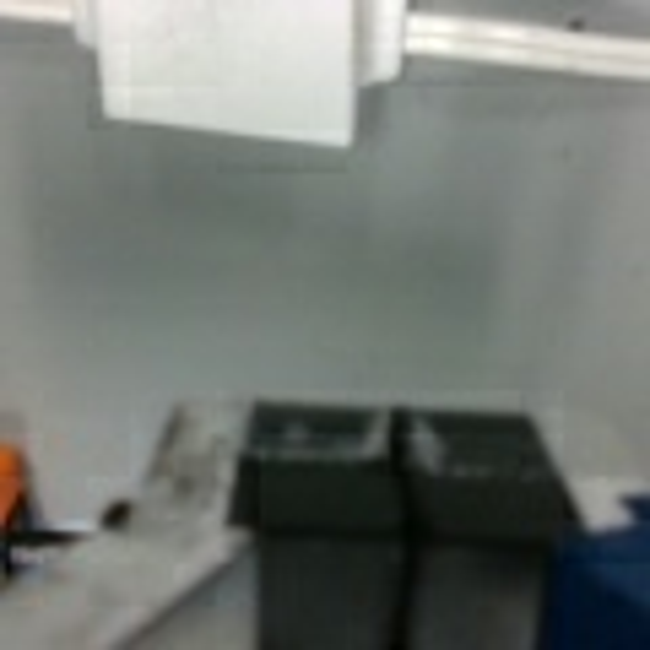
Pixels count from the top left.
Input: For the spot at (517, 354) and the spot at (538, 67), whose distance to the camera is larger?
[A] the spot at (517, 354)
[B] the spot at (538, 67)
Output: A
Input: Need depth of the spot at (148, 289) from the camera.
[A] 4.5 in
[B] 11.7 in
[C] 7.2 in
[D] 18.9 in
Output: C
Input: I need to know if the spot at (452, 295) is closer than 9 in to the camera.
[A] Yes
[B] No
Output: A
Input: What is the distance between the camera and the spot at (538, 197)?
[A] 3.5 in
[B] 13.3 in
[C] 6.8 in
Output: C
Input: Tell me if the spot at (506, 203) is farther away than the spot at (354, 62).
[A] Yes
[B] No
Output: A
